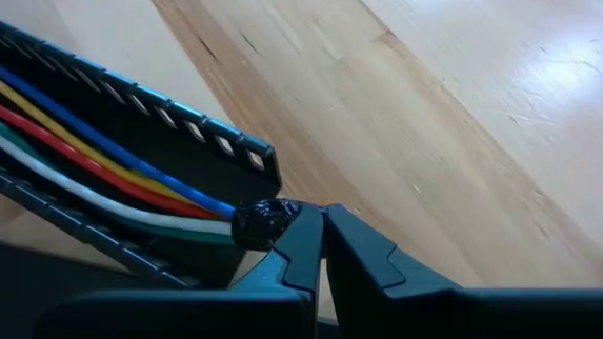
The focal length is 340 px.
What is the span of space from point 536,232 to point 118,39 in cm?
21.3

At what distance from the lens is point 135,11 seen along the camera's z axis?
0.181 metres

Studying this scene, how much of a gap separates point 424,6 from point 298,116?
84 millimetres

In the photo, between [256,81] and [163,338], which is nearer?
[163,338]

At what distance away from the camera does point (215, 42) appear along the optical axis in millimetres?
172

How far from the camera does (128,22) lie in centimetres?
17.8

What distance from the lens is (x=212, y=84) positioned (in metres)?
0.165

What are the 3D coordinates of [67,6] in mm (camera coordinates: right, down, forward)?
(-129, -90, 183)

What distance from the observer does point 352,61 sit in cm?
15.9

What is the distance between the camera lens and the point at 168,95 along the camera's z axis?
164 mm

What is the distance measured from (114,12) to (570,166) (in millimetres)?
232

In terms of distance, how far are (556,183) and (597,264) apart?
0.032 meters

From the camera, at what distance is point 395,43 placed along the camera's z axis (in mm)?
159

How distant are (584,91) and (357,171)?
0.342 ft

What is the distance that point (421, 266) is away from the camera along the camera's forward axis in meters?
0.068

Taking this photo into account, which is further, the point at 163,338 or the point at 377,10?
the point at 377,10

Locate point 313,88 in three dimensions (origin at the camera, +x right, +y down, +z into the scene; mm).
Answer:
(5, -37, 157)

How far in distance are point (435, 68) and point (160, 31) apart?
0.140m

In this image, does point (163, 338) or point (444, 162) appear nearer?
point (163, 338)

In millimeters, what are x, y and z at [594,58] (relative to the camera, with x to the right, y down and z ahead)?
(129, -49, 148)

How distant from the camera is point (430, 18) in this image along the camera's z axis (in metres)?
0.161
